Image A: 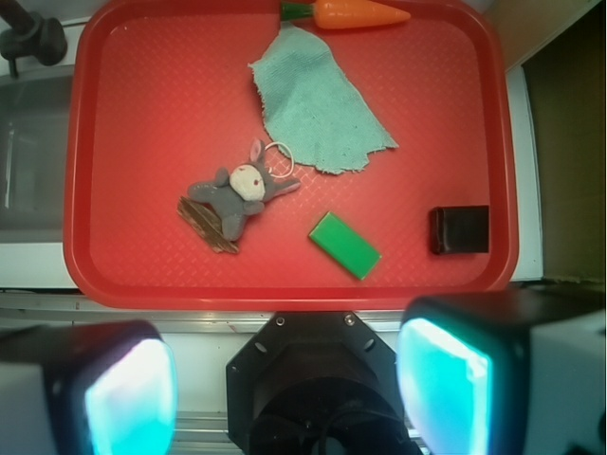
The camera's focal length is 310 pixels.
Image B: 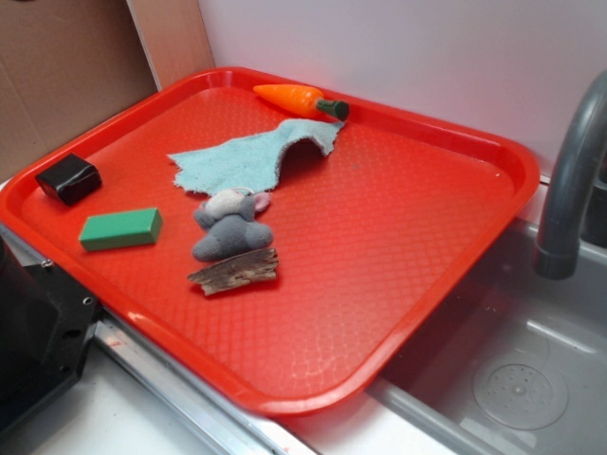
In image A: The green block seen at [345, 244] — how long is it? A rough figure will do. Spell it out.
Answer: Six centimetres.
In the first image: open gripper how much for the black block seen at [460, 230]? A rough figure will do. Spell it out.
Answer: Five centimetres.
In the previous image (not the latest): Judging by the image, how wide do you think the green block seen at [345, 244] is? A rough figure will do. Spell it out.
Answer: Three centimetres.
